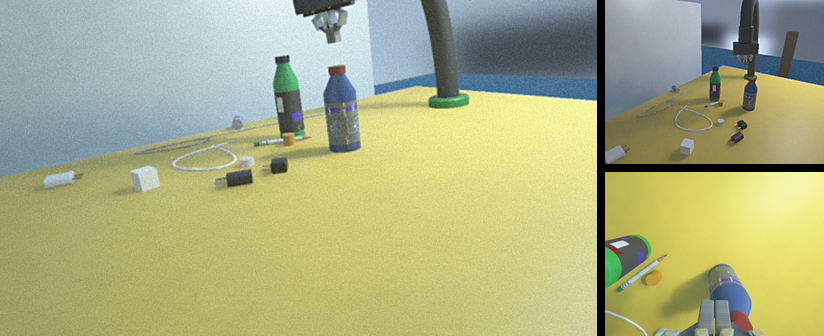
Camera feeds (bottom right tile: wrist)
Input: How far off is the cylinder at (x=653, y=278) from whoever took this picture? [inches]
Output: 10.2 inches
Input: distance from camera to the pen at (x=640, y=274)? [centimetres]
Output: 26.8 centimetres
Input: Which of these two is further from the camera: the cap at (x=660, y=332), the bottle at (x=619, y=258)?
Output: the cap
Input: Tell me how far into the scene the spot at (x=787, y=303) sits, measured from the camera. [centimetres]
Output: 32.0 centimetres
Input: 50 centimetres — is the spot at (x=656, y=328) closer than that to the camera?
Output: yes
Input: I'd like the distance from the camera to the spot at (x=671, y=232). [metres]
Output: 0.262 metres
